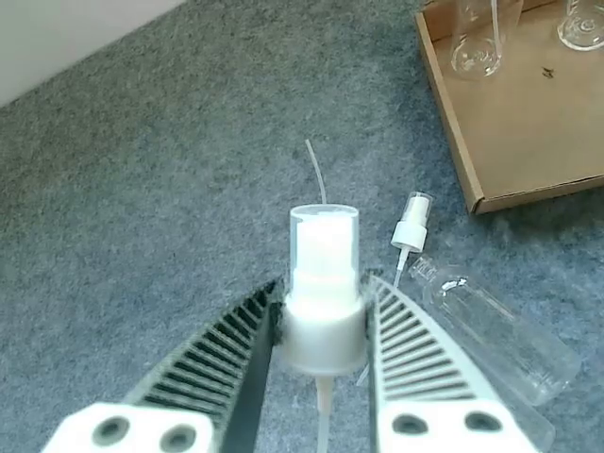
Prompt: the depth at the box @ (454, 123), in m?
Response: 0.286 meters

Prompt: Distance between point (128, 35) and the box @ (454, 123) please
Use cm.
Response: 34.3 centimeters

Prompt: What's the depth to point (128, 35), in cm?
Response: 43.9 centimeters

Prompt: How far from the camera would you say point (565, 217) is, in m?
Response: 0.294 meters

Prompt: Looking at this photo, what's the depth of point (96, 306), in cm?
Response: 38.3 centimeters

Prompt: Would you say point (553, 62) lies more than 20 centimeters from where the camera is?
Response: yes

